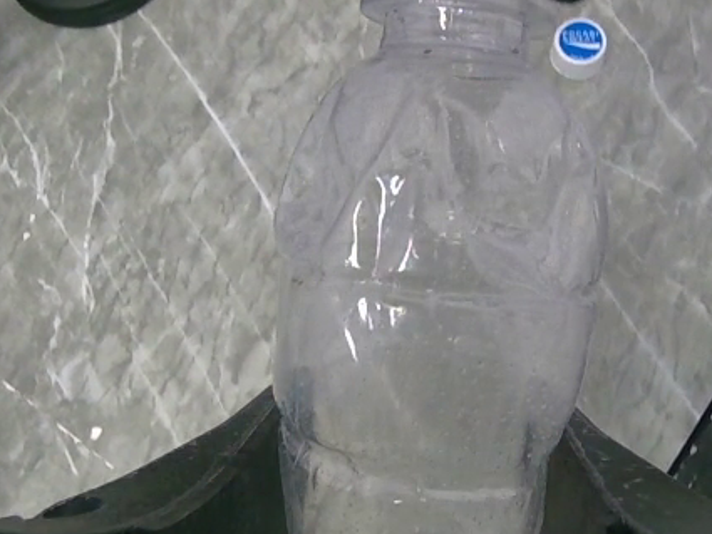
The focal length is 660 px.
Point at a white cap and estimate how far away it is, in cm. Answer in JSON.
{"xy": [580, 44], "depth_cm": 36.5}
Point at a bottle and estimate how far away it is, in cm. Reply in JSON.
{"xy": [443, 206], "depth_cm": 8.7}
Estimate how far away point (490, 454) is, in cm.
9.1
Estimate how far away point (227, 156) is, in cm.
37.2
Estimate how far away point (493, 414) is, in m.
0.090
